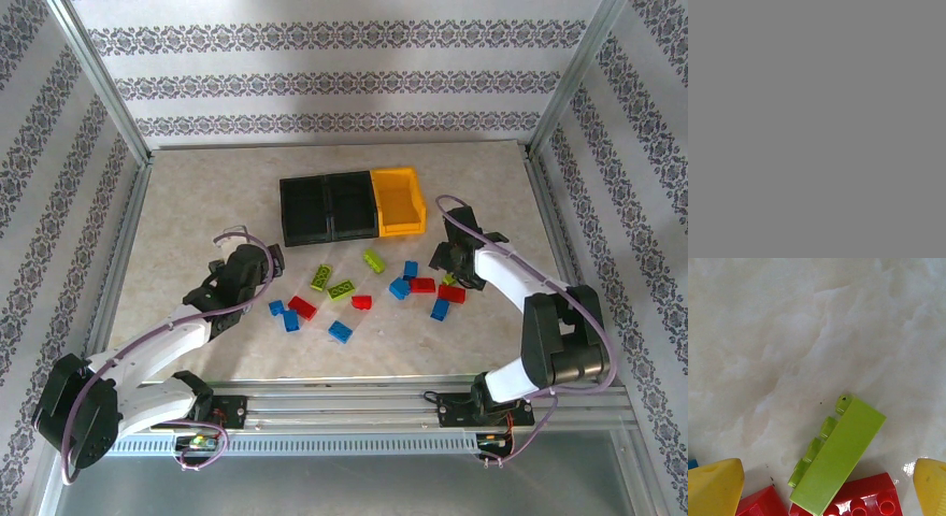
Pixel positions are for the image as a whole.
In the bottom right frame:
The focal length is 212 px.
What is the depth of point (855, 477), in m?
0.140
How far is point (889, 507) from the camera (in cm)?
11.7
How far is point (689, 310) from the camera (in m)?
0.136
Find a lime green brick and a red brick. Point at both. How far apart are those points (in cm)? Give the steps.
Lime green brick: pixel (838, 457), depth ≈ 10.7 cm
Red brick: pixel (871, 502), depth ≈ 11.9 cm
Offset across the image ≈ 3.5 cm
Depth offset = 11.9 - 10.7 = 1.2 cm
Total distance = sqrt(offset across the image^2 + depth offset^2) = sqrt(3.5^2 + 1.2^2) = 3.7 cm
